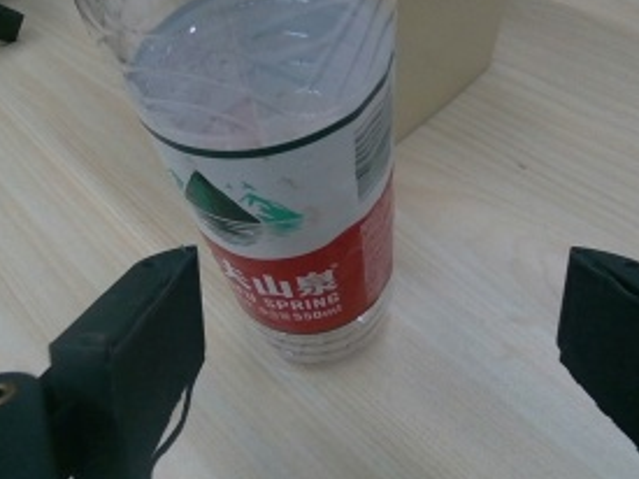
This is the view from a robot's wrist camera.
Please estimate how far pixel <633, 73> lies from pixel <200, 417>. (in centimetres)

Somewhere around 30.2 cm.

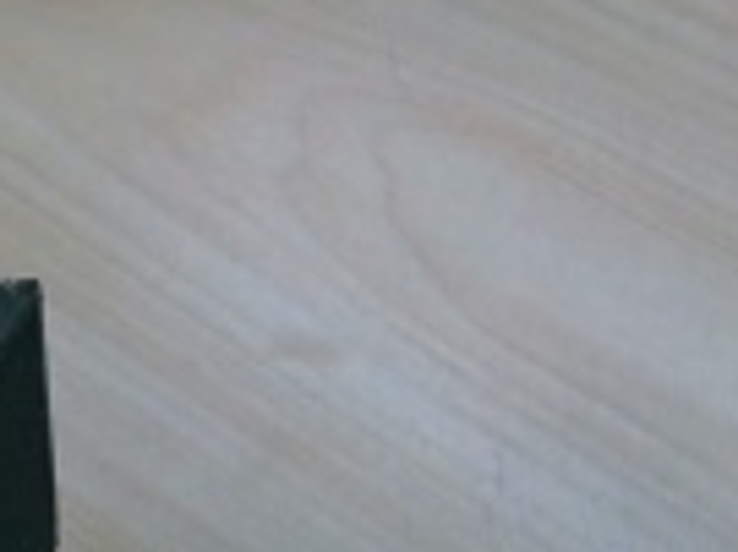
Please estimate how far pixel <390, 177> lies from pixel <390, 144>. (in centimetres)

Somewhere around 0.6 cm.

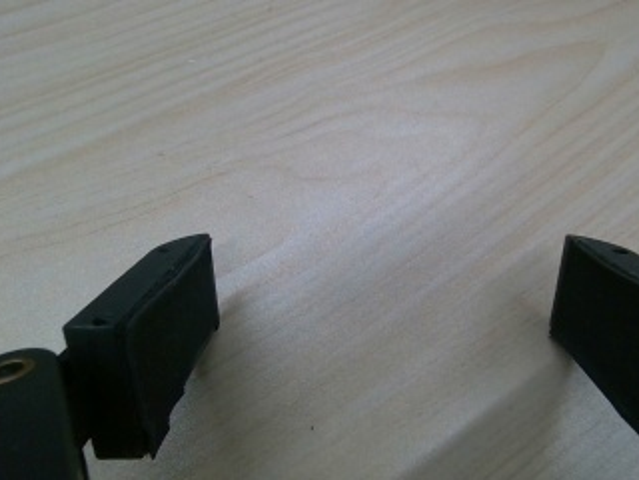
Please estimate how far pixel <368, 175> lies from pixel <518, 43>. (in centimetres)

Somewhere around 8.3 cm.

